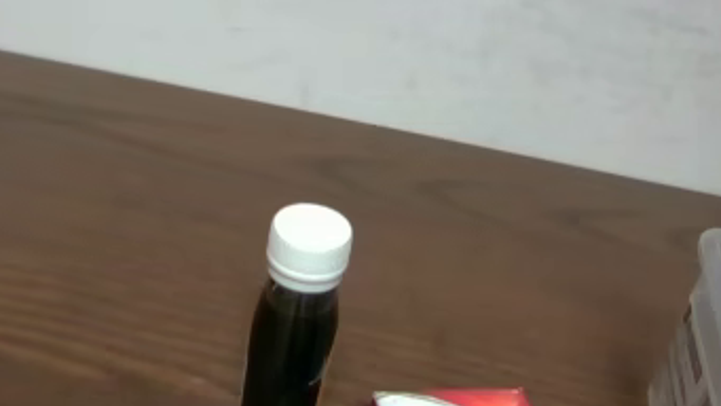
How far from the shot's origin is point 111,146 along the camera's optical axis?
0.505m

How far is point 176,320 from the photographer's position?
1.173 feet

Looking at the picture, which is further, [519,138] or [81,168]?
[519,138]

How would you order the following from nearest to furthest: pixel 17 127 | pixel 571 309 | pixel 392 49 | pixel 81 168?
pixel 571 309 < pixel 81 168 < pixel 17 127 < pixel 392 49

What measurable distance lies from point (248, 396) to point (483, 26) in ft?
1.270

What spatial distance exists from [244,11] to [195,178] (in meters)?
0.167

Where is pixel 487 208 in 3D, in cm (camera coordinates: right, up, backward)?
(9.7, -0.5, -52.4)

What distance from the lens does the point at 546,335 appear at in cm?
40.1

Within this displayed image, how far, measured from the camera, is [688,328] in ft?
1.023

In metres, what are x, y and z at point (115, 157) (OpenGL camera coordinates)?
(-0.172, 0.031, -0.491)

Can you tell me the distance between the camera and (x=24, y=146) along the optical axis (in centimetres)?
48.3

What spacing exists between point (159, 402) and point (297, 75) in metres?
0.353

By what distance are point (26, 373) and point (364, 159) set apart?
0.313 m

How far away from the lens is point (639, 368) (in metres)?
0.388

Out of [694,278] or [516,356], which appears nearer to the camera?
[516,356]

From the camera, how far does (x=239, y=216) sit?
45.3 centimetres

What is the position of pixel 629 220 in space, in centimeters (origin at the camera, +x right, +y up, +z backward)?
(21.8, -1.5, -55.0)

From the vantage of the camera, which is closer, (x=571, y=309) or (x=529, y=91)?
(x=571, y=309)

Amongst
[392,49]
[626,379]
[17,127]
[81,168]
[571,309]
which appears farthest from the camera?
[392,49]

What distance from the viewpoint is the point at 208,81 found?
609 millimetres

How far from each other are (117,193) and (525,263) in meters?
0.275

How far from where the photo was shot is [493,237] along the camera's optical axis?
486mm

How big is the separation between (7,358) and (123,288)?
2.79 inches
